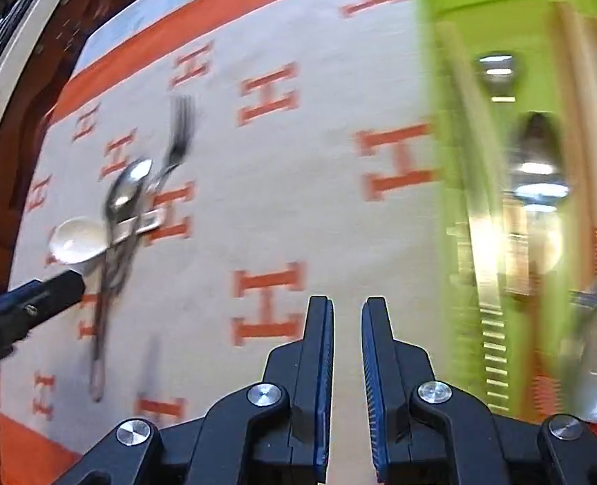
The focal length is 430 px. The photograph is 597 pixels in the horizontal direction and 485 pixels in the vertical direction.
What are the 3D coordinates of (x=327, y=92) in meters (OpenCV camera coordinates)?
(0.018, -0.095, 0.258)

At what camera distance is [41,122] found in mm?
593

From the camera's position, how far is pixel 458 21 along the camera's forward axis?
22.1 cm

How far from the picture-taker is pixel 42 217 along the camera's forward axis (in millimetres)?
420

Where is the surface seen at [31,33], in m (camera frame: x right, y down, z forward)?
(-0.467, -0.337, 0.552)

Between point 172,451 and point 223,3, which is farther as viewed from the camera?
point 223,3

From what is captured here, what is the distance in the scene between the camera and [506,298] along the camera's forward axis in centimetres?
16.7

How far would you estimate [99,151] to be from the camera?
0.391 m

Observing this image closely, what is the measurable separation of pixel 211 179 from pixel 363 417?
0.183 m

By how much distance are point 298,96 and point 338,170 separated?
70 millimetres

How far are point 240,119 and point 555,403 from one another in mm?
260

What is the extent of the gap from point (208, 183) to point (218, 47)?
0.141 meters

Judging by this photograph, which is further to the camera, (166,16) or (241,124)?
(166,16)

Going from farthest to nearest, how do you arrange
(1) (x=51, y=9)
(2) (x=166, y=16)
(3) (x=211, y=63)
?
1. (1) (x=51, y=9)
2. (2) (x=166, y=16)
3. (3) (x=211, y=63)

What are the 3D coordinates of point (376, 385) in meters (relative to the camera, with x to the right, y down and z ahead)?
(0.017, 0.032, 0.089)

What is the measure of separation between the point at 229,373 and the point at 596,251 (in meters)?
0.197

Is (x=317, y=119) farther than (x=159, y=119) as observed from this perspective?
No

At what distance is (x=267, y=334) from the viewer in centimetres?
22.6

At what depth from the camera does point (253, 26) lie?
12.81 inches

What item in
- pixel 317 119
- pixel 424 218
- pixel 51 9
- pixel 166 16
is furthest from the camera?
pixel 51 9

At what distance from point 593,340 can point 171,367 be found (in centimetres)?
23.3

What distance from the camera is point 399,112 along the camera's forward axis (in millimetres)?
226

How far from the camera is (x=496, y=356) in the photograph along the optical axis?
16.2 centimetres
